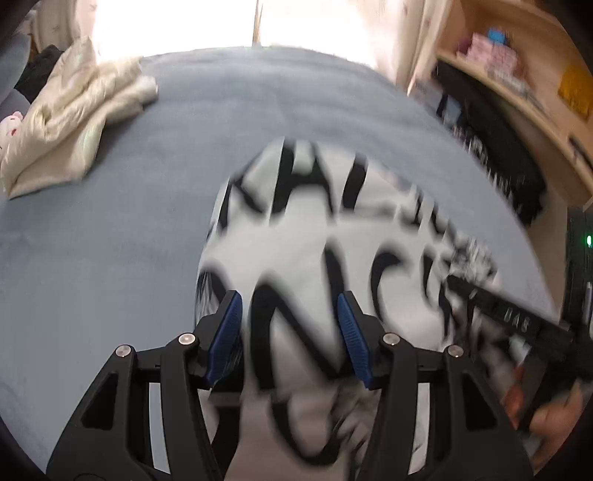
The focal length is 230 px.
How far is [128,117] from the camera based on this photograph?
339 millimetres

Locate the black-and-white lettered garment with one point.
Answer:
(334, 241)

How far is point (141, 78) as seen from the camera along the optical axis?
0.352 metres

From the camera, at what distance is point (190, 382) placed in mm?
57

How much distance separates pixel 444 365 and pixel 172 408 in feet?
0.290

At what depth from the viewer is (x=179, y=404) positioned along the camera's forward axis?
4.4cm

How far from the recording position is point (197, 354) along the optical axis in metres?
0.070

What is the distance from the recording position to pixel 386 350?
0.069 m

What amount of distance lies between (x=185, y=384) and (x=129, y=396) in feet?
0.067

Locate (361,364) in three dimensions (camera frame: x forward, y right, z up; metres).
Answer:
(0.072, 0.026, -0.048)

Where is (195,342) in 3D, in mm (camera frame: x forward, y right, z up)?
(71, -34, -39)

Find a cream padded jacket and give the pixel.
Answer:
[74, 118]

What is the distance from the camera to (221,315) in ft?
0.301

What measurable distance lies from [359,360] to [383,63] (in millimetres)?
1388

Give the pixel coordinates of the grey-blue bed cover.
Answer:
(111, 241)

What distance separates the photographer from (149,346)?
0.522ft
